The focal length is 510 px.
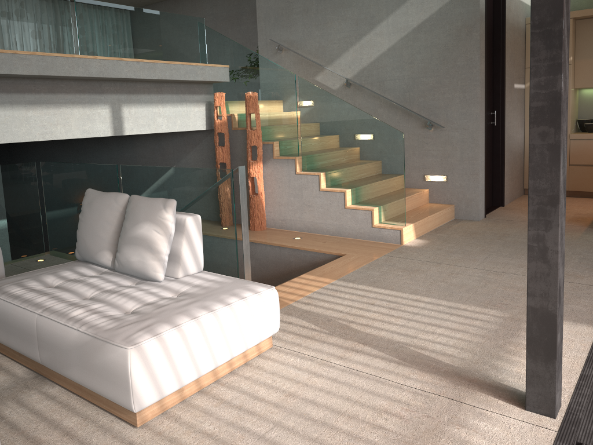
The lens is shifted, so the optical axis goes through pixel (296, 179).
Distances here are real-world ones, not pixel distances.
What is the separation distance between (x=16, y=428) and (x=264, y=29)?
634 cm

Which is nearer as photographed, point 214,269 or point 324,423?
point 324,423

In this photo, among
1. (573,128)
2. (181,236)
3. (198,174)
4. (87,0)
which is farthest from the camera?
(573,128)

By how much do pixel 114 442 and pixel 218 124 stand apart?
14.5ft

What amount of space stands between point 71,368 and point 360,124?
12.1 ft

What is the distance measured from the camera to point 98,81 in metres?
5.18

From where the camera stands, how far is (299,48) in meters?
7.29

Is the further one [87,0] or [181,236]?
[87,0]

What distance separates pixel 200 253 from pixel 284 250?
2.18 meters

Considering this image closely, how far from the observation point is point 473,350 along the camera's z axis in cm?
283

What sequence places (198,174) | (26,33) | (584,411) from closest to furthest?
(584,411) < (198,174) < (26,33)

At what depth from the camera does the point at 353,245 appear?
17.0 feet

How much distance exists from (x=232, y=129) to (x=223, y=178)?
2.78 m

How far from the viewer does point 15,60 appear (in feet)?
14.0

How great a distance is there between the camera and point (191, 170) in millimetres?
3835

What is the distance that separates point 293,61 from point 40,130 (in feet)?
12.2

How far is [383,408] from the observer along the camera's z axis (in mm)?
2320

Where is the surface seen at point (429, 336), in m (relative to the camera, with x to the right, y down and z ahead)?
(0.79, 0.93, 3.04)

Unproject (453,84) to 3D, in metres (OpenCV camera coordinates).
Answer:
(1.85, -1.12, 6.03)

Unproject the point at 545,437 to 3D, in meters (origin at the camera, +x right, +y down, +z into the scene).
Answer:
(1.01, 1.04, 2.07)

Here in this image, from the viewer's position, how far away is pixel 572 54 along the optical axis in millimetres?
7073

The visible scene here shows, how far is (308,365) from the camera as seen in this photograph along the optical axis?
108 inches

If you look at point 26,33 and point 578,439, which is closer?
point 578,439
